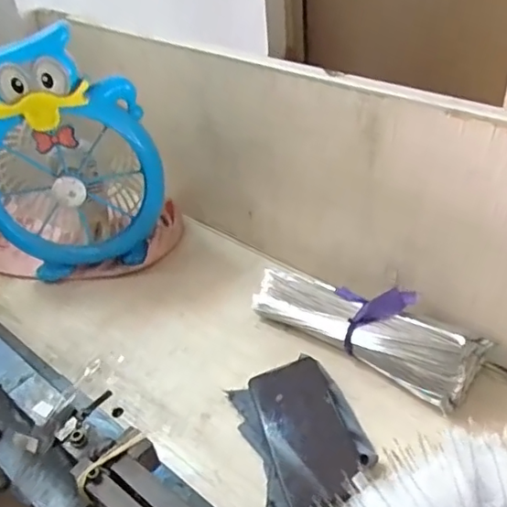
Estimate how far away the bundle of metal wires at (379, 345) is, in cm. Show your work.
Edges: (264, 270), (472, 379)
Real span ≈ 26.0 cm
Span in pixels = √((472 − 264)² + (379 − 270)²) = 235 px
Focal length ≈ 560 px
Distance = focal length × real span / span in pixels = 560 × 26.0 / 235 = 62.0 cm
